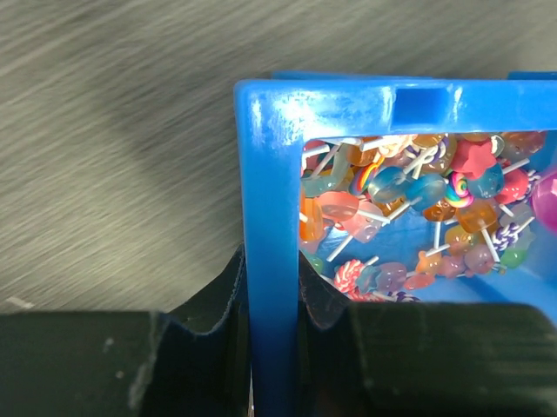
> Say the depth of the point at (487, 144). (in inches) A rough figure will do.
7 in
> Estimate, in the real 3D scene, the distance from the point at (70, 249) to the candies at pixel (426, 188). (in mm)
192 mm
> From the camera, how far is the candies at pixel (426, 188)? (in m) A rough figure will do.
0.20 m
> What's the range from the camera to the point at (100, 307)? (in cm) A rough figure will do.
19 cm
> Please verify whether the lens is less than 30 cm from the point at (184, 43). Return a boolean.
True
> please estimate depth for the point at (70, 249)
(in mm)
167 mm
